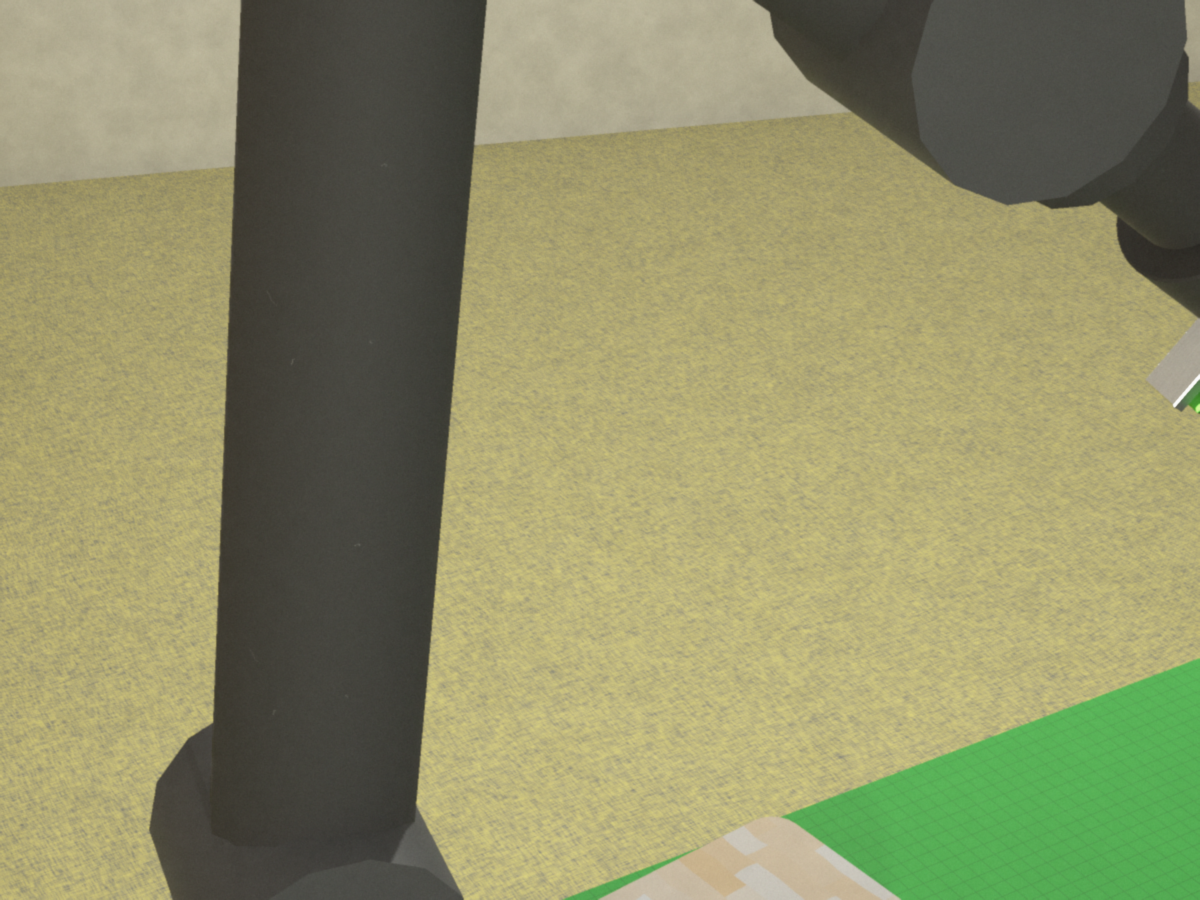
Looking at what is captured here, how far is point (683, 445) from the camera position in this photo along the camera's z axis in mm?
3022

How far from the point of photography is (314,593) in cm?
69.4

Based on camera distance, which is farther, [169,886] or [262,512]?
[169,886]

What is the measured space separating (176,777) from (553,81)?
3293 millimetres

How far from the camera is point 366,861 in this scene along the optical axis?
2.383 feet

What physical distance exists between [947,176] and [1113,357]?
2704mm

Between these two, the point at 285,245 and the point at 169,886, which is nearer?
the point at 285,245

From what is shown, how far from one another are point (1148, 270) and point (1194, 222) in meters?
0.030

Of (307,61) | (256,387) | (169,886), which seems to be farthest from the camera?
(169,886)

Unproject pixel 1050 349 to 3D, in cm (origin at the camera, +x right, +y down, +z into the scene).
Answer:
(66.2, -14.8, 330.1)

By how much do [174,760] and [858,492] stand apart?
2.172 meters

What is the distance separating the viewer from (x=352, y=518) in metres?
0.683

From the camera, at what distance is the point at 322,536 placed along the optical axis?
2.247 feet

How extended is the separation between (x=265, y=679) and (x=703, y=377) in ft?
8.238

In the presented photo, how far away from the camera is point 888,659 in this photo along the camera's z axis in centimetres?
257.3

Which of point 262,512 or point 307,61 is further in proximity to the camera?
point 262,512

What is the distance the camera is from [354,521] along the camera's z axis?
2.244 ft

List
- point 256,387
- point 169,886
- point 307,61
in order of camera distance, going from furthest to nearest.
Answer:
point 169,886, point 256,387, point 307,61

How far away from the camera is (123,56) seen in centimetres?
375.7

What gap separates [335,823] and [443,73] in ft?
0.830

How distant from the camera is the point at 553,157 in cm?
396.0

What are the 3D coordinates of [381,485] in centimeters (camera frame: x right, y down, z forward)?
(-6.6, 1.1, 68.2)

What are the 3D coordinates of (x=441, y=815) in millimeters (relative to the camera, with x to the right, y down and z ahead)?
(-163, 375, 2307)
